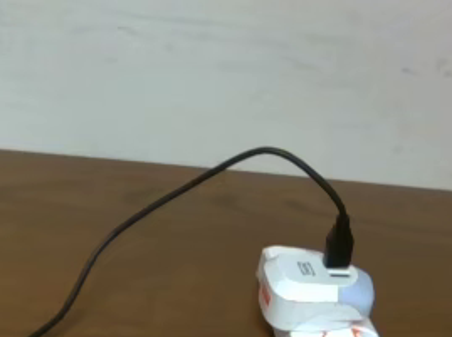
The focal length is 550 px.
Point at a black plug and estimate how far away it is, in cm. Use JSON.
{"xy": [341, 238], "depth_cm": 35.2}
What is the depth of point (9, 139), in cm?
61.0
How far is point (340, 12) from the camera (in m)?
0.55
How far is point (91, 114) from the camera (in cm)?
59.8
